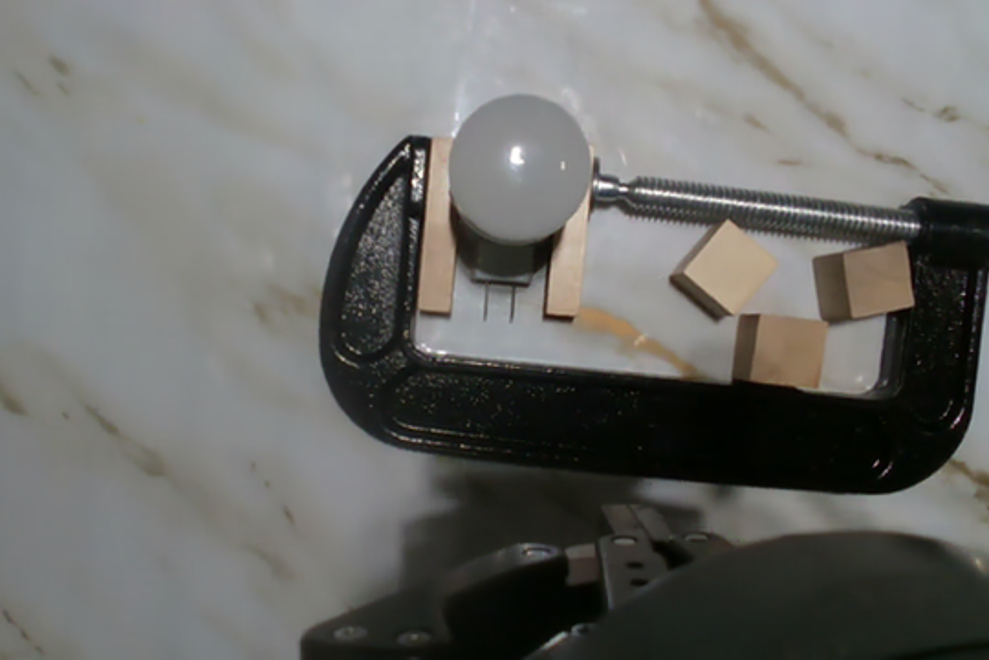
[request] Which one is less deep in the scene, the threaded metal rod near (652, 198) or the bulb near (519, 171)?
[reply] The bulb.
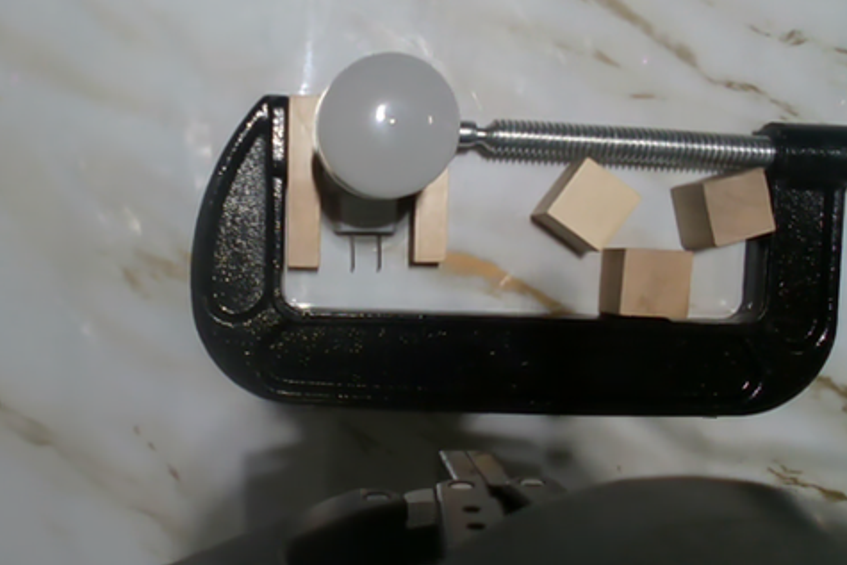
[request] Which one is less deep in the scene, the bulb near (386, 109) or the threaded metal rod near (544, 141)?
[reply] The bulb.
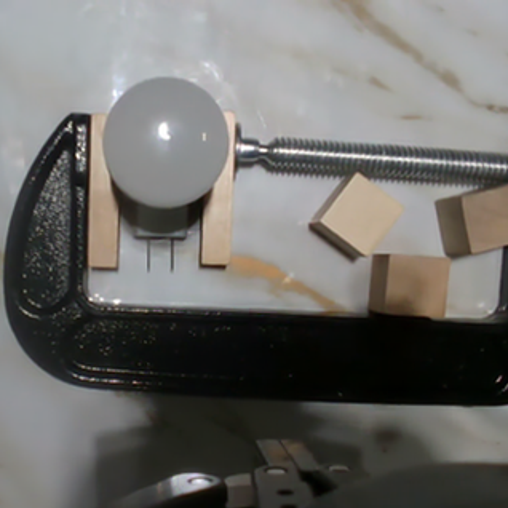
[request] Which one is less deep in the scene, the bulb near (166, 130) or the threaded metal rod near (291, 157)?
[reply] The bulb.
